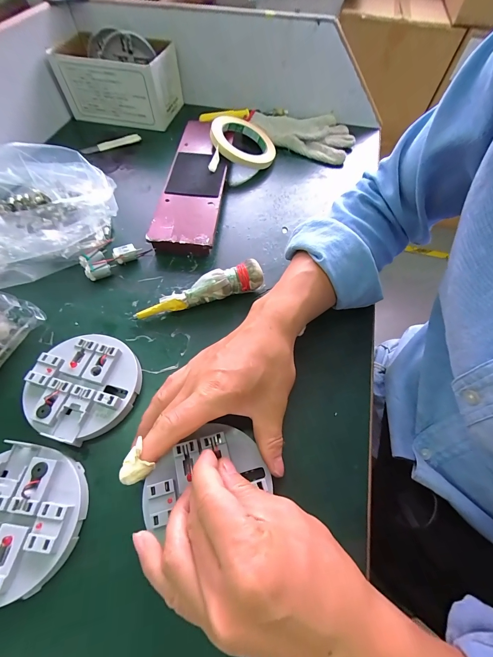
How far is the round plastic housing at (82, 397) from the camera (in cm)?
27.9
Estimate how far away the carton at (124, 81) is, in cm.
51.6
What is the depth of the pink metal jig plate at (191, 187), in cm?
42.8
